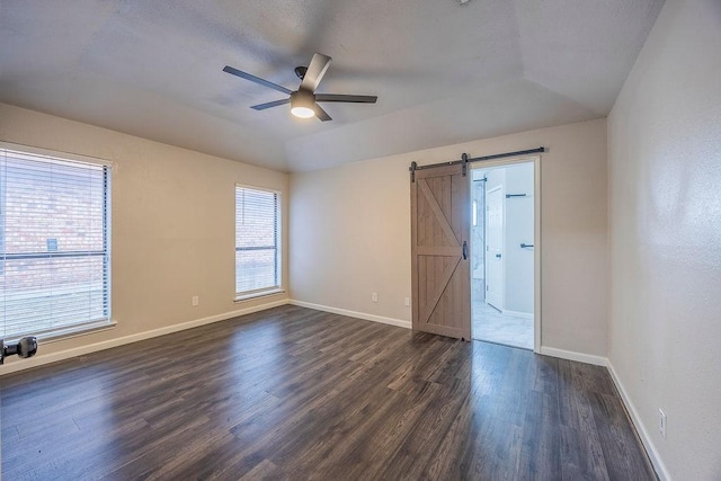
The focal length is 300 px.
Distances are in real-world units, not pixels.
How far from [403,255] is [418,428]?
2513mm

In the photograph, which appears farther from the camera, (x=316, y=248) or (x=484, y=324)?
(x=316, y=248)

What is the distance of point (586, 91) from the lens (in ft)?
8.45

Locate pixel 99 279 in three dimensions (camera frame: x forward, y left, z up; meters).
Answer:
(3.44, 3.03, -0.46)

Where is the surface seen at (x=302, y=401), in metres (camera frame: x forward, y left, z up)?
(2.34, 0.46, -1.27)

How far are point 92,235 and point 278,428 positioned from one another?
10.3 ft

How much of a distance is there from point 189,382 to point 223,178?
3.01 m

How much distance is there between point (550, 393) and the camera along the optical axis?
244cm

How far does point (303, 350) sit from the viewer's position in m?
3.35

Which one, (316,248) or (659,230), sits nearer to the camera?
(659,230)

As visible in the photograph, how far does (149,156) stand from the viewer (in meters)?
3.75

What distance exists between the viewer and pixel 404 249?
14.0ft

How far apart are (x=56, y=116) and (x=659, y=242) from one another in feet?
17.0

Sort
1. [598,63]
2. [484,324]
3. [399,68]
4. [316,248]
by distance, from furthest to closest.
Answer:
[316,248], [484,324], [399,68], [598,63]

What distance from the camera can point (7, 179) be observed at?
2822mm

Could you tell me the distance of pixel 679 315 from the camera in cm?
145

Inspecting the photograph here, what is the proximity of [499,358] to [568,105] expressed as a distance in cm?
264

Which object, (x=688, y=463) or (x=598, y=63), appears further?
(x=598, y=63)

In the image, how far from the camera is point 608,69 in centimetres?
219

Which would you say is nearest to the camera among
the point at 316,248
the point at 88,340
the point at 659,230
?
the point at 659,230

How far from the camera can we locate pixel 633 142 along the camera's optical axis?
83.6 inches

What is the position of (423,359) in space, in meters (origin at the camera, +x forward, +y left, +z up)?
(3.13, -0.66, -1.26)

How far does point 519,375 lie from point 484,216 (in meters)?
3.80
